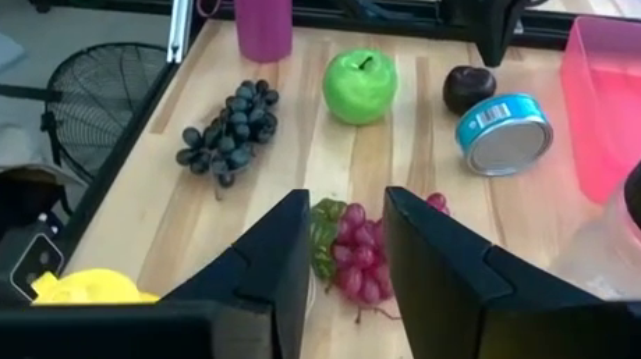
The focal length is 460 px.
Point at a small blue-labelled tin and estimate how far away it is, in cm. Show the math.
Pixel: (505, 132)
Endpoints: (464, 155), (543, 115)
Size in the image = √((543 - 464)² + (155 - 115)²) = 89 px
Actual size ≈ 7.8 cm
Depth = focal length × actual size / size in the image = 460 × 7.8 / 89 = 40.3 cm
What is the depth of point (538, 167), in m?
0.472
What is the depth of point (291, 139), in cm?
49.4
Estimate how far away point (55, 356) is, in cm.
3.5
